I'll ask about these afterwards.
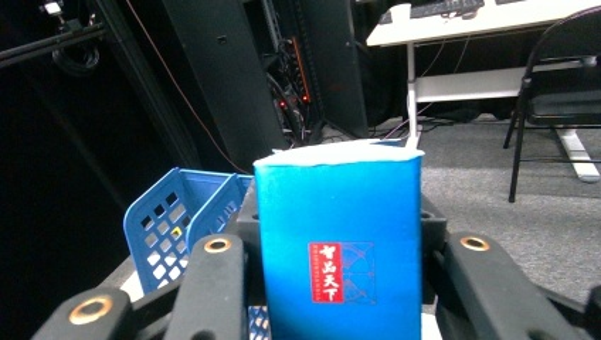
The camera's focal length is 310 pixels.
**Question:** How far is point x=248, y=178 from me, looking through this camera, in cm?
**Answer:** 30.8 cm

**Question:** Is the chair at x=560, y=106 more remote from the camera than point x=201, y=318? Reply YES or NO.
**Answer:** YES

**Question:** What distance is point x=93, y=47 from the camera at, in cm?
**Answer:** 122.8 cm

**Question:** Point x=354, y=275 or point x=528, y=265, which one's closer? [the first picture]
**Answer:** point x=354, y=275

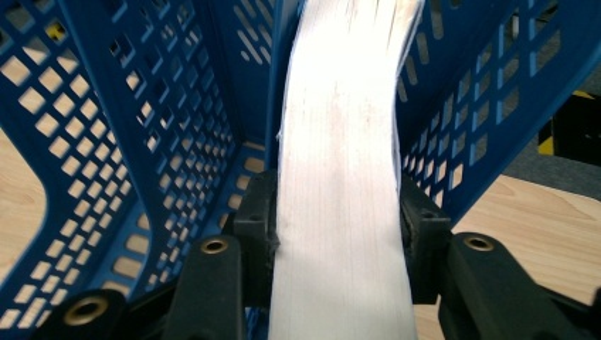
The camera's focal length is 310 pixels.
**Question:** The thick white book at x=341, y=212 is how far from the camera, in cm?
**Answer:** 8.1 cm

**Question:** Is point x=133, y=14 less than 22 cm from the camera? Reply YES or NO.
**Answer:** YES

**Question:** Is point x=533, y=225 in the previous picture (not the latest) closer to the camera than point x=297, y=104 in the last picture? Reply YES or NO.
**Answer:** NO

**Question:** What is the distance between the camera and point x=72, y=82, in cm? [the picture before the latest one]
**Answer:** 121.1 cm

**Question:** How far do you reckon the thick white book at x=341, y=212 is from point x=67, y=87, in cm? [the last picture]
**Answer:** 21.9 cm

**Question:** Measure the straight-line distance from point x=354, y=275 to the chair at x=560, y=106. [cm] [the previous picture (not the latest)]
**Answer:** 150.5 cm

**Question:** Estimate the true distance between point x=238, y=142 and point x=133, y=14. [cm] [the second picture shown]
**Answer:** 19.4 cm

